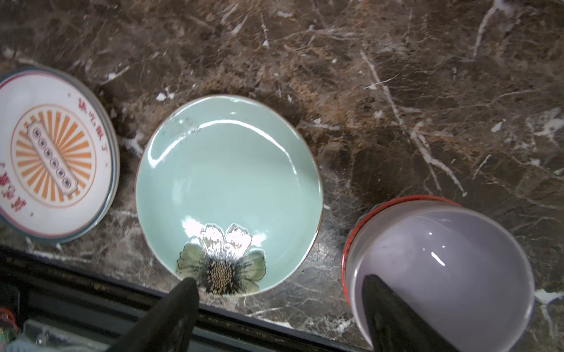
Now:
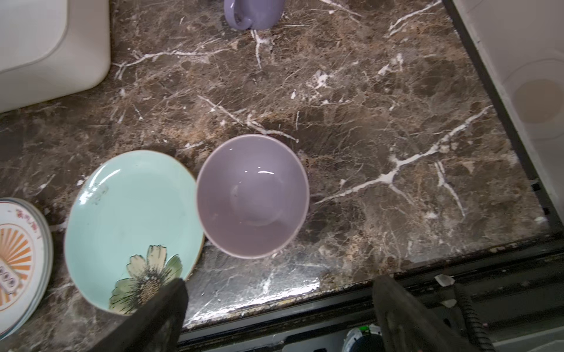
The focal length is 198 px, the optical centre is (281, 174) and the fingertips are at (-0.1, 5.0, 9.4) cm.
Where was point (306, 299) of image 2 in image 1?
out of view
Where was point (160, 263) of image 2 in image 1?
[240, 250]
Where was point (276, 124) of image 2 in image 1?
[449, 156]
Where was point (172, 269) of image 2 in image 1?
[253, 264]
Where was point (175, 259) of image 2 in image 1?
[258, 255]
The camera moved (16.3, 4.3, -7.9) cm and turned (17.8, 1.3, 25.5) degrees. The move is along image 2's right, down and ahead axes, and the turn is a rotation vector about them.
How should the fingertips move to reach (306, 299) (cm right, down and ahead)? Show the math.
Match in image 1: out of view, so can't triangulate
Depth ~ 24.6 cm
Right of the camera ~ 3.1 cm
Down from the camera ~ 14.6 cm
From the fingertips = (right, down, depth) - fingertips = (3.1, 14.6, 24.6) - (-0.1, 5.0, 9.4) = (3.2, 9.6, 15.2) cm
Between the fingers? no
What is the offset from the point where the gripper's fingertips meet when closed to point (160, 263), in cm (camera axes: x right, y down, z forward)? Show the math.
Match in image 1: (240, 250)
Lens distortion: small
Without the rotation = (240, 250) rotated by (-17.8, -1.3, -25.5) degrees = (286, 346)
Disparity in x = 286 - 160 = 126 px
Pixels from centre = 286 - 281 = 5 px
Depth = (focal length * move right - pixels from centre * move ahead) / disparity = (198 * 16.3 - 5 * (-7.9)) / 126 = (3227.4 - (-39.5)) / 126 = 3266.9 / 126 = 25.9 cm
Right of the camera ~ -15.9 cm
Down from the camera ~ 11.0 cm
From the fingertips = (right, down, depth) - fingertips = (-15.9, 11.0, 25.9) - (-0.1, 5.0, 9.4) = (-15.8, 6.0, 16.5) cm
Between the fingers? no
